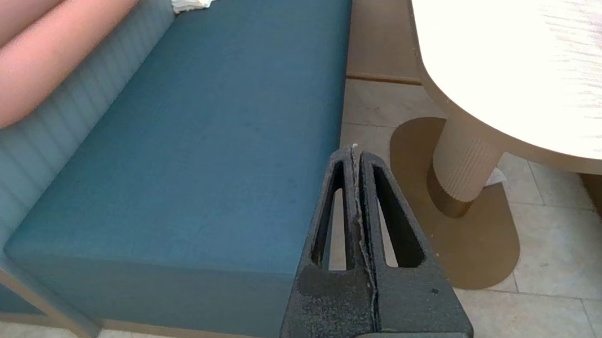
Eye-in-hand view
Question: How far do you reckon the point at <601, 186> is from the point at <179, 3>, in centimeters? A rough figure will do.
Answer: 152 centimeters

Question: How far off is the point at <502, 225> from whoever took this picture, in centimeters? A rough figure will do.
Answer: 116 centimeters

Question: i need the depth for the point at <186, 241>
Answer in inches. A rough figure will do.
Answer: 23 inches

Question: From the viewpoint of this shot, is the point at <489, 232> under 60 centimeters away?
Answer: no

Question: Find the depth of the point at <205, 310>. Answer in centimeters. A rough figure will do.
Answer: 71 centimeters

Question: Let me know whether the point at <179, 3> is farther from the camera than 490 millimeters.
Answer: yes

